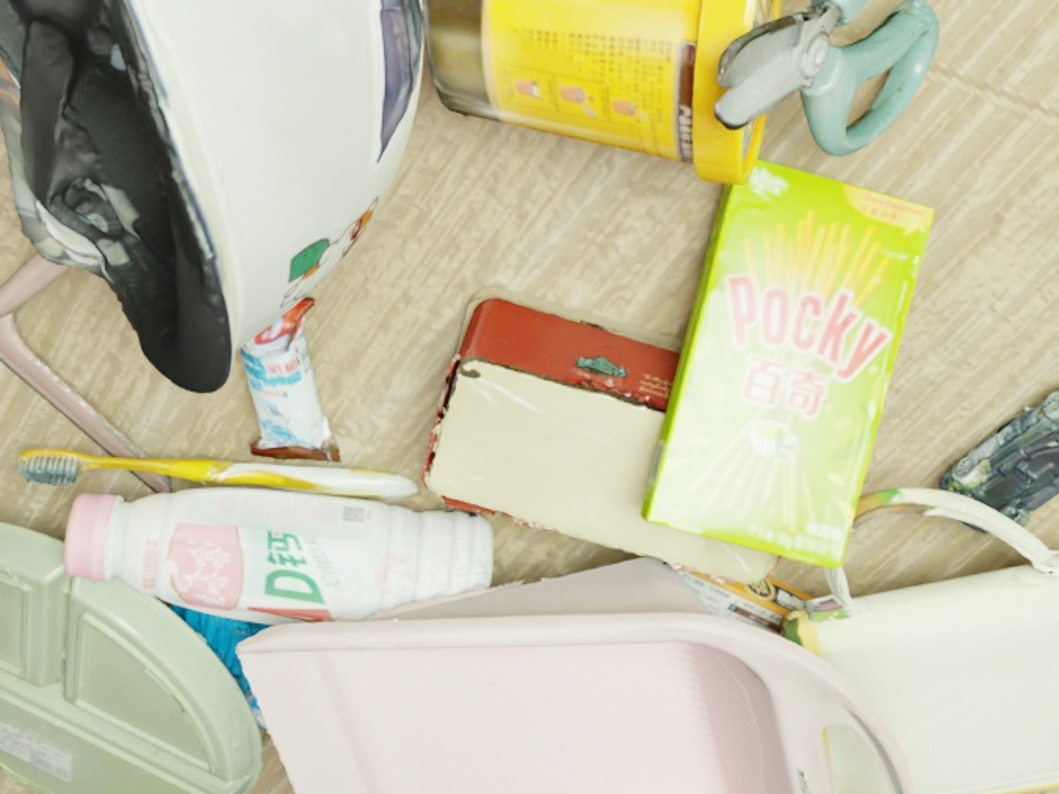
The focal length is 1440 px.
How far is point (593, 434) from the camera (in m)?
0.611
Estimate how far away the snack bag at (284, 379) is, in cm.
67.3
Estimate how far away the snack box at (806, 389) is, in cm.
59.8
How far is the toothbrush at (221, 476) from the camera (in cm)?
70.2
